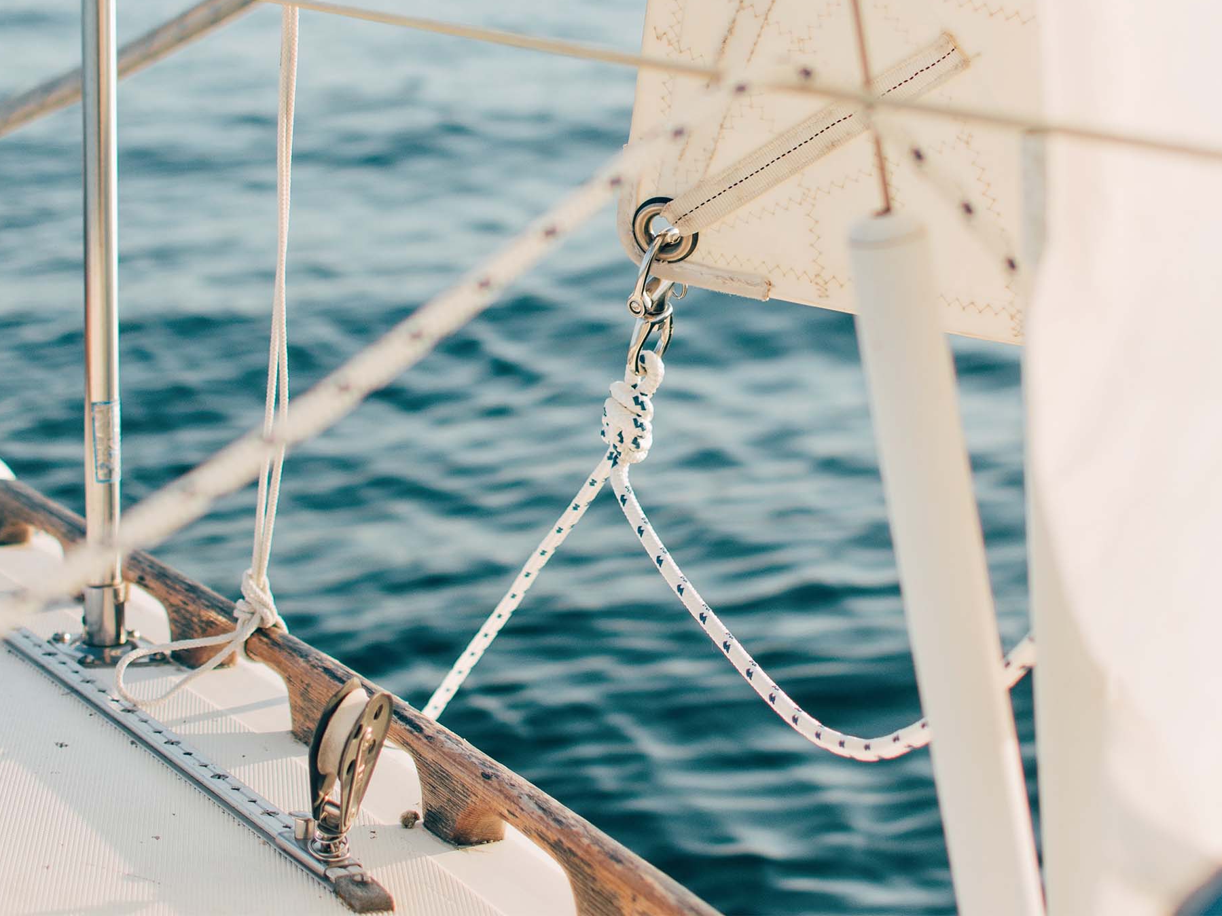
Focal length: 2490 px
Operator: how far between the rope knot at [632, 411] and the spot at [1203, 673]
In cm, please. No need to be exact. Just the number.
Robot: 56
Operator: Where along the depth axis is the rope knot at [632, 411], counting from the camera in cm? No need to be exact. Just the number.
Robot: 160
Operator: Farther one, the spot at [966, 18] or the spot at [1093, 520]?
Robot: spot at [966, 18]
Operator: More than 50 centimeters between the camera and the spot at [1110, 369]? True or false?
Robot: True
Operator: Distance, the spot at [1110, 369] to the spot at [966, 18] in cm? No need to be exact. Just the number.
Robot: 41
